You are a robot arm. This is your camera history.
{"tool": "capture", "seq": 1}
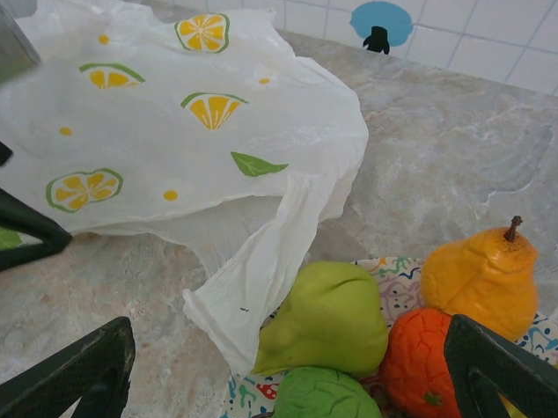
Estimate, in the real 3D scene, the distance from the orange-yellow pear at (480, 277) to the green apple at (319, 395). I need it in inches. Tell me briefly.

The distance is about 4.5 inches.

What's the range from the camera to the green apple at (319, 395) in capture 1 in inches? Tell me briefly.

That's 6.4 inches.

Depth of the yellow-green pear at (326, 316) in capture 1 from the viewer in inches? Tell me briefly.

7.3 inches.

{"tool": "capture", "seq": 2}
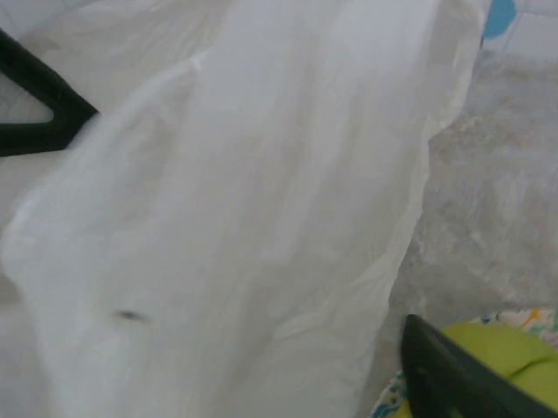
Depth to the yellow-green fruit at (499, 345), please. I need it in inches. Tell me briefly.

Around 5.5 inches.

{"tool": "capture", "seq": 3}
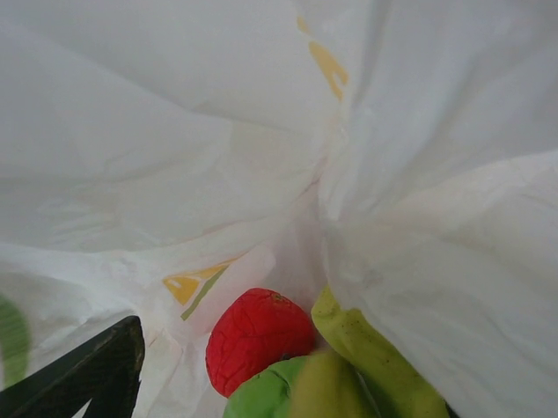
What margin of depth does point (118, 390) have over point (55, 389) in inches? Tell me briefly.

About 0.9 inches further away.

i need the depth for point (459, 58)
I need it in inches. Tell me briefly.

It's roughly 6.9 inches from the lens.

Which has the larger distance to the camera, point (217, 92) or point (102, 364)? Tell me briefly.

My answer is point (217, 92).

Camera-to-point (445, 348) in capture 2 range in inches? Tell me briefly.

The depth is 2.8 inches.

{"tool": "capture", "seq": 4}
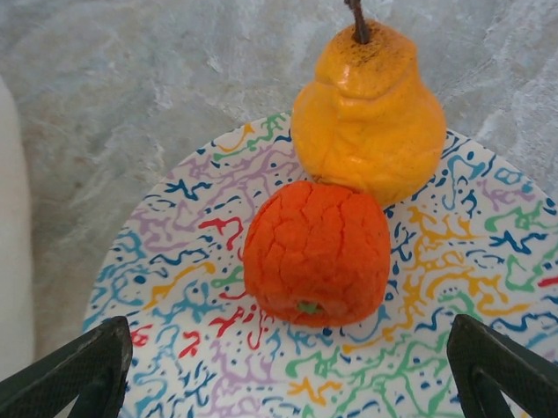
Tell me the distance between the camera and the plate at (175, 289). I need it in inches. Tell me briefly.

7.1 inches.

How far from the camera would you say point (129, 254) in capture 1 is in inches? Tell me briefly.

I'd say 11.4 inches.

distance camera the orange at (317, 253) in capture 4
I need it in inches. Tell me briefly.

I'd say 4.6 inches.

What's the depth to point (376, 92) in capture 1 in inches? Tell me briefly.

It's about 17.0 inches away.

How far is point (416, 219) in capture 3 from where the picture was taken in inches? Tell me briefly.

Maybe 6.8 inches.

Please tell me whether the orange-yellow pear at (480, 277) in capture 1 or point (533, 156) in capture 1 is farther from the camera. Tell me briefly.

Point (533, 156) in capture 1 is further away.

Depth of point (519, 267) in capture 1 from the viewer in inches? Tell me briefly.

Maybe 7.3 inches.

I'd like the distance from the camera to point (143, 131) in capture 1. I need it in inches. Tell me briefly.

I'd say 14.2 inches.

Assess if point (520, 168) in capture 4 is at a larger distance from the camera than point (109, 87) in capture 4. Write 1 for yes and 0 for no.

0

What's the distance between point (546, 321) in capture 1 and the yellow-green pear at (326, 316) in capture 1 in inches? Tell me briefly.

They're about 6.8 inches apart.

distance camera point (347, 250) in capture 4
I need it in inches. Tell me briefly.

I'd say 4.6 inches.

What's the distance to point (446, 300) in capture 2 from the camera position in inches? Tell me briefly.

Its depth is about 8.8 inches.

